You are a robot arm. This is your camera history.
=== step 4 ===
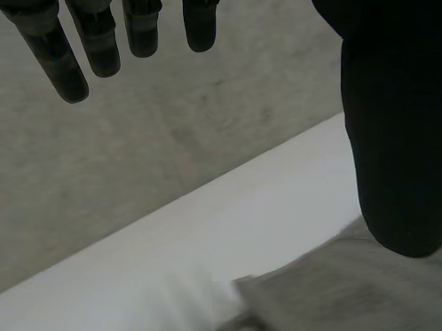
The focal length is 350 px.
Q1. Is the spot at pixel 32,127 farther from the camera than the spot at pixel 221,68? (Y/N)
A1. N

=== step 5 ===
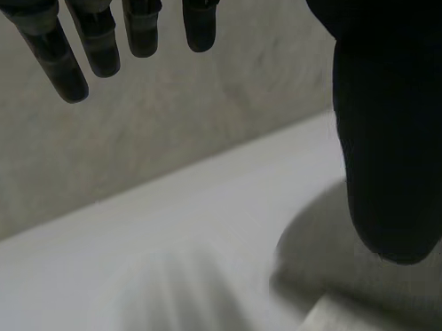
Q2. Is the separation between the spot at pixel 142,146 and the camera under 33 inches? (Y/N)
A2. Y

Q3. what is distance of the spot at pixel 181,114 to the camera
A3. 26.6 inches

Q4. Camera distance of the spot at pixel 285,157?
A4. 23.0 inches

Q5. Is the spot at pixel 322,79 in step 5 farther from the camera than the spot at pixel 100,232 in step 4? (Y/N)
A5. Y

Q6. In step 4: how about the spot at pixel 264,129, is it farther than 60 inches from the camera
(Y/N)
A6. N

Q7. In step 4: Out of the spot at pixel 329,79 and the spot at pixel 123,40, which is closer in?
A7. The spot at pixel 123,40

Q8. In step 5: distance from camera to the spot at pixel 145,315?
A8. 11.7 inches

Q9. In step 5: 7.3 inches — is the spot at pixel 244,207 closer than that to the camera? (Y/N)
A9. N

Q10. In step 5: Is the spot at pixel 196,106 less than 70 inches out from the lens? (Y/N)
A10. Y

